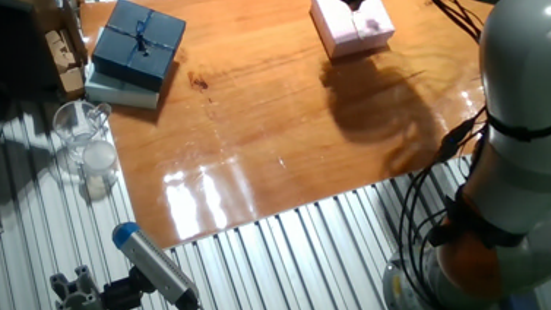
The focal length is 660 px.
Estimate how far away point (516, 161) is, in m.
0.870
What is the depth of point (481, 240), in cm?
93.4
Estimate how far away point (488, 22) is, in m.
0.792
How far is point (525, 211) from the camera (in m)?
0.897
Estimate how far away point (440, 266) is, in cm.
99.0
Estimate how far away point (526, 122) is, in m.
0.812
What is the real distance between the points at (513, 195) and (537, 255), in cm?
12.9
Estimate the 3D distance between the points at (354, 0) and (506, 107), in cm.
59.0
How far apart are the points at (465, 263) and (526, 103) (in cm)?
28.7
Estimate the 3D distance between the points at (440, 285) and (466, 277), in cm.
5.5
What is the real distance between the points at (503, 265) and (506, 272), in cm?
1.5
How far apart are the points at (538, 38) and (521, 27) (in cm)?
2.4
